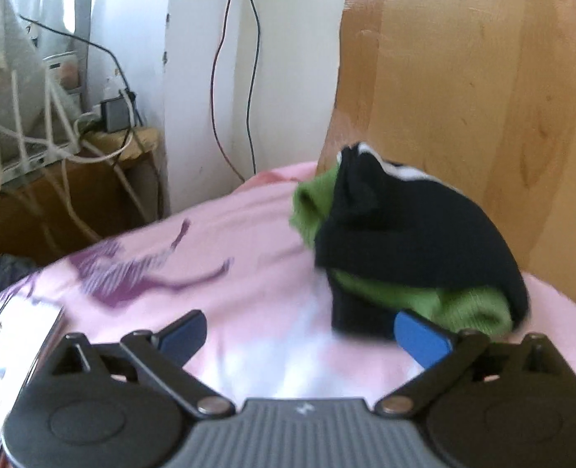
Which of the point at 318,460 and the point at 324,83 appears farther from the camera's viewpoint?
the point at 324,83

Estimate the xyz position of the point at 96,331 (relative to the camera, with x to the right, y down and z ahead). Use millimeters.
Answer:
(-135, 67, 180)

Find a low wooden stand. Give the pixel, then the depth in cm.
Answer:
[90,188], 38.0 cm

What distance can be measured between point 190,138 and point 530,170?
0.483m

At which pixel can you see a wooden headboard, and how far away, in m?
(483,80), 0.279 m

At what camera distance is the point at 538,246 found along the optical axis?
30.4 centimetres

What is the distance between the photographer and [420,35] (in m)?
0.300

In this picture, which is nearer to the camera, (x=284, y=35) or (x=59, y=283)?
(x=59, y=283)

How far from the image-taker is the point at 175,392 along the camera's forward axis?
63 mm

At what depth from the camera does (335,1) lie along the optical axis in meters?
0.354

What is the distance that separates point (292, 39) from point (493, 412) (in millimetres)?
500

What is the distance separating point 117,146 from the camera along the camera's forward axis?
37.5cm

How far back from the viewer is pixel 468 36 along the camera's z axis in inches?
10.42

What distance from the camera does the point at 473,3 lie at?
0.784 ft

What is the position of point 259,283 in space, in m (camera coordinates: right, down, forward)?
(-0.023, 0.039, 0.244)

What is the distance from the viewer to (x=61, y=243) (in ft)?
1.163

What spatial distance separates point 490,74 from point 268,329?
0.359 m

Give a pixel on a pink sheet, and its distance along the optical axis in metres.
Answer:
[230, 229], 0.305 metres

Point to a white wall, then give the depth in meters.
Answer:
(289, 60), 0.432 meters

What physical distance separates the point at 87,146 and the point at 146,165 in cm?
10.4
